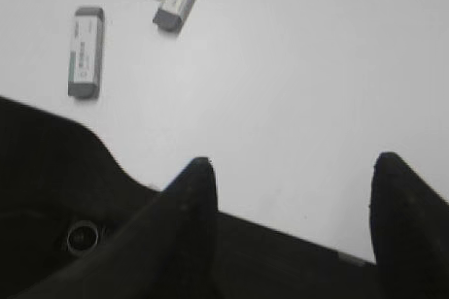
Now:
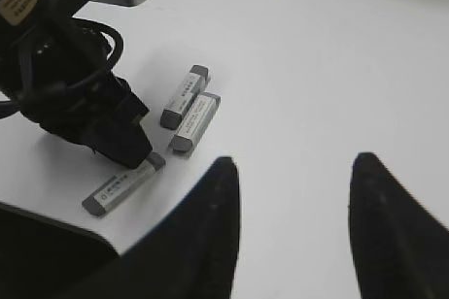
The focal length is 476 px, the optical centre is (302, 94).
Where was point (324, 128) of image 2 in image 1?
[337, 3]
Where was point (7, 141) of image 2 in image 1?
out of view
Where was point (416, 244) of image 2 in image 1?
on the gripper
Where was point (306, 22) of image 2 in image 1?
out of view
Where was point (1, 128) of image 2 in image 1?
out of view
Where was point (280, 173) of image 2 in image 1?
[284, 58]
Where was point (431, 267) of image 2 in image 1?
on the gripper
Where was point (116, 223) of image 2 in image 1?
[98, 111]
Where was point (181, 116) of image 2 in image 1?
out of view
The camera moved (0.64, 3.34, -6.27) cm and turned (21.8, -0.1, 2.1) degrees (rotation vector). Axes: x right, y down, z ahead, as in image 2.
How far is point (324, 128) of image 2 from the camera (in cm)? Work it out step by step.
Same point in image 1: (337, 3)
Lens distortion: small
Corrected for the turn = (337, 3) rotated by (-21.8, 0.1, -2.1) degrees = (338, 185)
Parallax in y = 185 - 128 = 57 px
Pixels from centre = 185 - 94 = 91 px
Depth = (focal length * move down - pixels from centre * move ahead) / parallax = (476 * 3.34 - 91 * (-6.27)) / 57 = (1589.84 - (-570.57)) / 57 = 2160.41 / 57 = 37.9 cm
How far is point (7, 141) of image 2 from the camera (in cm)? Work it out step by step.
Same point in image 1: out of view, so can't triangulate
Depth by eye ≈ 36.3 cm
